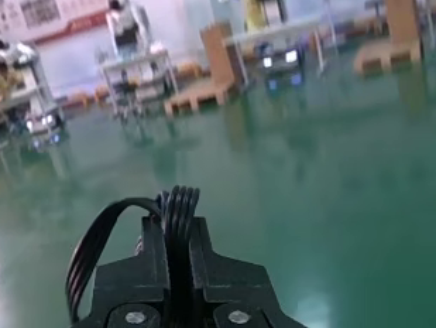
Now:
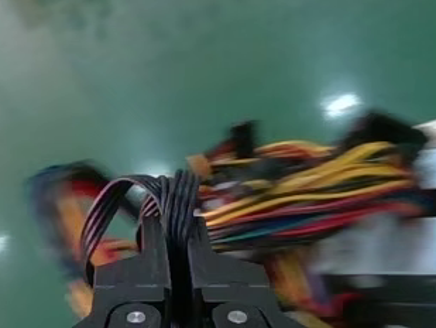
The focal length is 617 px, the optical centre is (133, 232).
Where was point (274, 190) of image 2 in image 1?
out of view
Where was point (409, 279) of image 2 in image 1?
out of view
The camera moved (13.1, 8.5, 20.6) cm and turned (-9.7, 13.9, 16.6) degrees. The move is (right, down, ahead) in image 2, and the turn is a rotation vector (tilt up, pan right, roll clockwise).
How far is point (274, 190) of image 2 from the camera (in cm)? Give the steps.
Match in image 1: out of view, so can't triangulate
Depth: about 26.3 cm
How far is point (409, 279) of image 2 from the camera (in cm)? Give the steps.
Match in image 1: out of view, so can't triangulate
Depth: about 26.7 cm
